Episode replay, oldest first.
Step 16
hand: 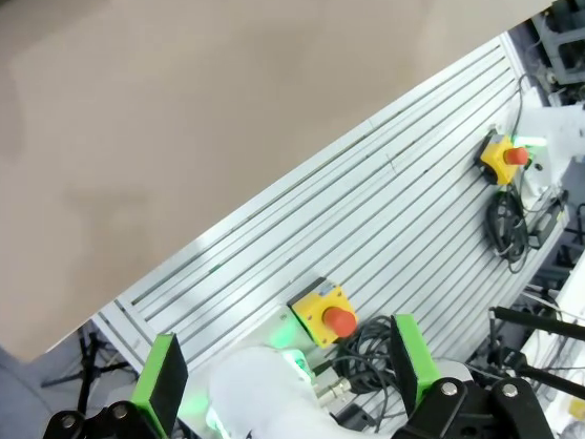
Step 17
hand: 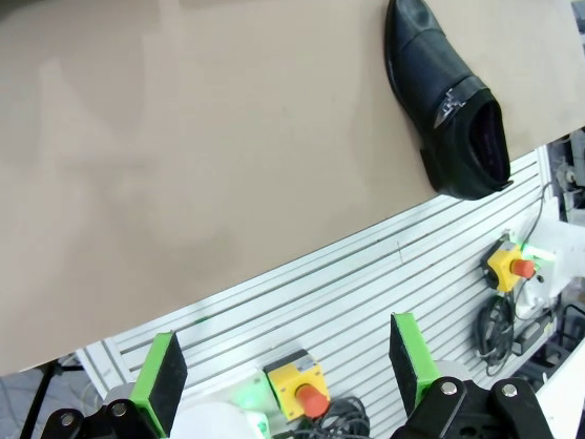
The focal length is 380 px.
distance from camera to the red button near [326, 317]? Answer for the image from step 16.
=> 53.7 cm
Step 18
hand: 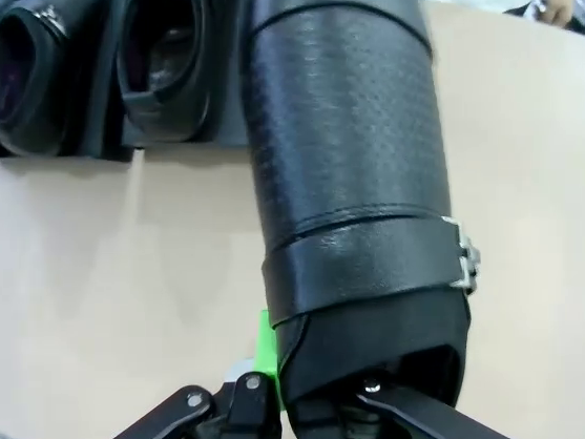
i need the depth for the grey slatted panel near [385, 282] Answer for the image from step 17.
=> 63.2 cm
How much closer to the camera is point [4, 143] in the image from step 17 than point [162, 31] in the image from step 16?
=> 7.4 cm
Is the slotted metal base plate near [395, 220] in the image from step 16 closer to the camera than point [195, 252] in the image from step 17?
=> no
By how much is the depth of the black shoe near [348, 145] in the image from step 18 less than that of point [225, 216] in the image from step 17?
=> 27.4 cm
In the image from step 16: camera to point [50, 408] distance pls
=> 109.6 cm
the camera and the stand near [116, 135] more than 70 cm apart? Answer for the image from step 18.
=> no
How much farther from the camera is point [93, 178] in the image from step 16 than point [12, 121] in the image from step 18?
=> 9.5 cm
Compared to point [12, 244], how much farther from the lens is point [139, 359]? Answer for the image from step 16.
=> 19.5 cm
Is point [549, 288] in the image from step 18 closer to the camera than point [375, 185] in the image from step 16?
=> yes
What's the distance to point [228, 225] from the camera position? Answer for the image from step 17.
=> 37.4 cm
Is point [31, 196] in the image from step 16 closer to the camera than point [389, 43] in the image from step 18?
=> no
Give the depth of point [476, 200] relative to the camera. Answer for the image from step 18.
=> 36.9 cm
